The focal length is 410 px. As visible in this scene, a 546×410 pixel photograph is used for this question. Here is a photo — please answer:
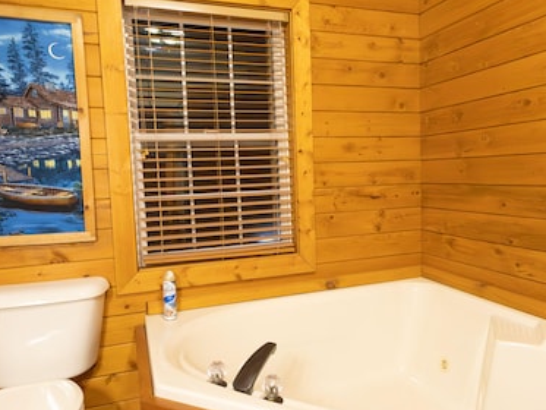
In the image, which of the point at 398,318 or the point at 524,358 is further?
the point at 398,318

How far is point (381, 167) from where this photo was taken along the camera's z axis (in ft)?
7.27

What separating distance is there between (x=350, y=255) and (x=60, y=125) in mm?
1508

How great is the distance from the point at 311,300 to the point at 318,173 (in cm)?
63

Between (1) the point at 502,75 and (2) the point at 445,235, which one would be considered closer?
(1) the point at 502,75

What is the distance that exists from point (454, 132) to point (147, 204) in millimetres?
1532

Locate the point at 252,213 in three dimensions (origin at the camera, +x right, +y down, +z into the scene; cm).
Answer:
(-10, 4, 205)

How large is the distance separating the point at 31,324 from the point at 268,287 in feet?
3.34

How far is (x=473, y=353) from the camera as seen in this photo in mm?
1772

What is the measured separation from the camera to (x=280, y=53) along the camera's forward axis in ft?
6.73

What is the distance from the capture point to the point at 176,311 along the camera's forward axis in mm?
1858

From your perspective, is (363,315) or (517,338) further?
(363,315)

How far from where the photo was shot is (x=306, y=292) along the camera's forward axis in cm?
211

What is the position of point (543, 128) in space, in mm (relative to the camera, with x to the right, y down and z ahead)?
(1044, -296, 1580)

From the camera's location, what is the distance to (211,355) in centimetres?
176

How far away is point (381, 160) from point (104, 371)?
170cm

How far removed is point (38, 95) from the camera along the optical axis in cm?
171

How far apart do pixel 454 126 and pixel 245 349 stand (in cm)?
147

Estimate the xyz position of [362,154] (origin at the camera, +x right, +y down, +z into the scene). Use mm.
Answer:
(472, -266, 2171)

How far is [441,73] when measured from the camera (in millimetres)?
2100

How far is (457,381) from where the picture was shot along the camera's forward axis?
1.80 metres
